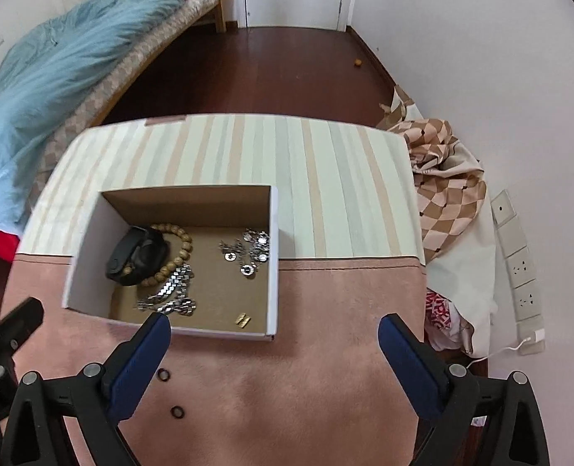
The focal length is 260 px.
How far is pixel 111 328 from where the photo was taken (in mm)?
206

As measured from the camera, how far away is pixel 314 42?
1.521m

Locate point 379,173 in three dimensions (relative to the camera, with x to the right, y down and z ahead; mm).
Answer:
(122, -79, 315)

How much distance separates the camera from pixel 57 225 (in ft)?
0.842

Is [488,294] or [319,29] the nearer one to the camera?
[488,294]

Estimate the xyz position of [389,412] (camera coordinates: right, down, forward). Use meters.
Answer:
(0.101, 0.169, 0.186)

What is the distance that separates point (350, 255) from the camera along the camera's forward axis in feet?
0.850

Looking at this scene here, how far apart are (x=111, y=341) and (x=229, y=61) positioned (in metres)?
1.628

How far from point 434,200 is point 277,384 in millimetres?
624

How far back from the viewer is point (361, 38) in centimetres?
148.4

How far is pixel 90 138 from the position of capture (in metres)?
0.338

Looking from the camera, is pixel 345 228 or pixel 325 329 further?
pixel 345 228

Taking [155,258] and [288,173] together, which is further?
[288,173]

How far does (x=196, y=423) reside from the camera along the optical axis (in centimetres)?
17.4

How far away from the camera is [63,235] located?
0.250 m

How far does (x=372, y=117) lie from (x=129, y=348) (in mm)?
1268

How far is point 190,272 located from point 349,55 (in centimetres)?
182.3
